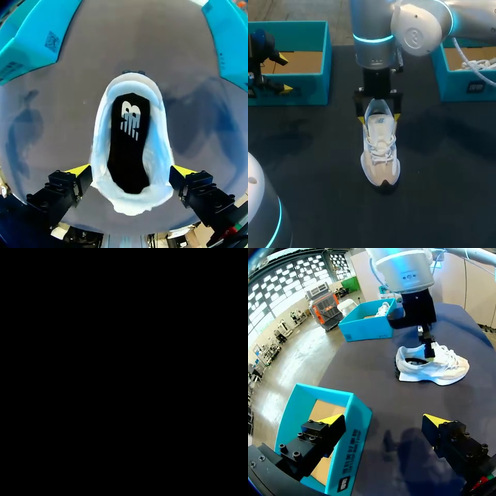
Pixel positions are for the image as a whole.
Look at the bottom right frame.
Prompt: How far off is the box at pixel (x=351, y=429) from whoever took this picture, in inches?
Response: 9.5

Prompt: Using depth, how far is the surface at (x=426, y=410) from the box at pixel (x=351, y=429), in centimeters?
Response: 23.3

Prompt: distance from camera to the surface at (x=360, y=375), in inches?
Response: 18.9

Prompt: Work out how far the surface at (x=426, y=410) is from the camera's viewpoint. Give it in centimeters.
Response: 30.3

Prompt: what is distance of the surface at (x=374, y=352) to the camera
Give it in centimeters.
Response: 54.7

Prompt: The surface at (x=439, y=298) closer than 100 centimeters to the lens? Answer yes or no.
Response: No.

